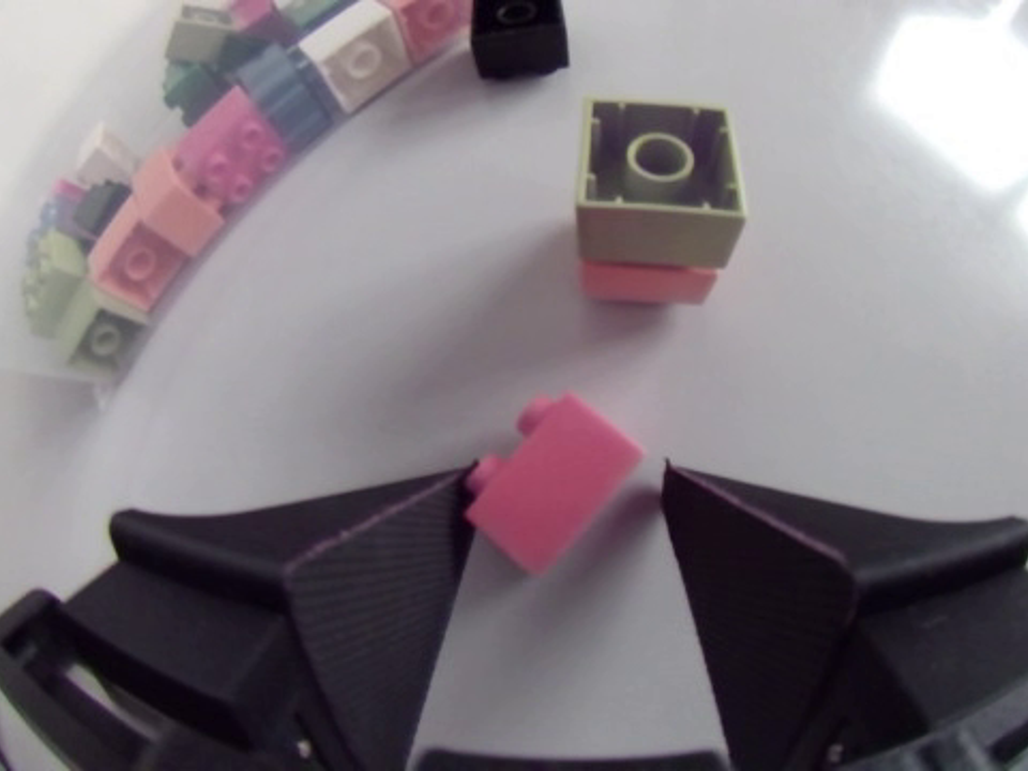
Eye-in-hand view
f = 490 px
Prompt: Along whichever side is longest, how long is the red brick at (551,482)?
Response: 33 millimetres

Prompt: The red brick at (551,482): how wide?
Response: 21 millimetres

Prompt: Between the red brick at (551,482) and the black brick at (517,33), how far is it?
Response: 134 millimetres

